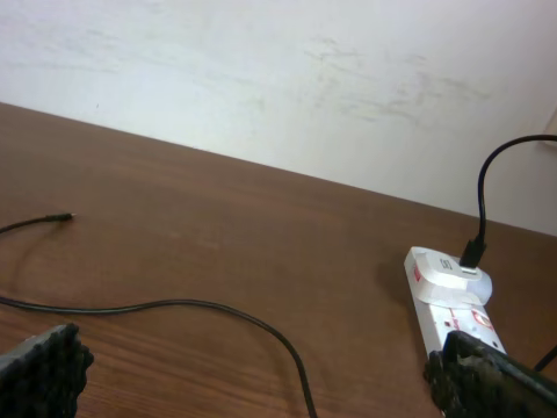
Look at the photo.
Input: Of the two, the point at <468, 96> and the point at <375, 396>, which is closest to the camera?
Output: The point at <375, 396> is closer.
Input: Of the two, the point at <519, 26> and the point at <125, 139>, which is closest to the camera?
Output: The point at <519, 26> is closer.
Input: I want to know how far the point at <451, 189> is from the camera. In centimetres, please.
Output: The point at <451, 189> sits about 62.0cm away.
Input: Is the point at <81, 49> nearer than 30cm to the camera or not?
Output: no
Input: camera to the point at <138, 72> distance pls
In centimetres, please.
Output: Depth: 58.1cm.
Input: How far is the point at <125, 139> from the point at <138, 72> (centimetres)?
Output: approx 10.8cm
